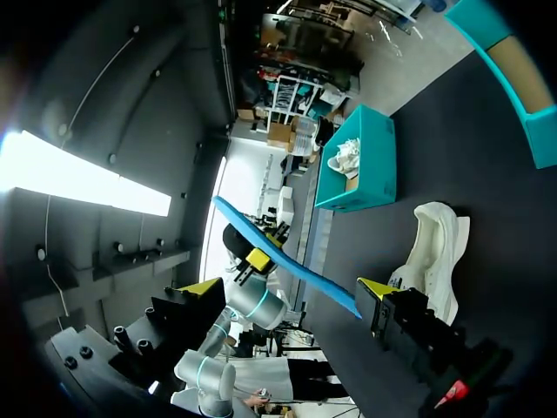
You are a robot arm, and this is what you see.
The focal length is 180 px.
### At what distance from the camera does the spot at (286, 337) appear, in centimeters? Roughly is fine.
371

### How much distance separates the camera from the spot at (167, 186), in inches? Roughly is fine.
134

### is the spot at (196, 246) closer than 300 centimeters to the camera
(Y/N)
N.

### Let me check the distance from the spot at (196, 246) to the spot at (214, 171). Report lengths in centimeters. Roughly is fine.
213

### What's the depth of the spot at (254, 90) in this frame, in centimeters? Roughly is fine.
280

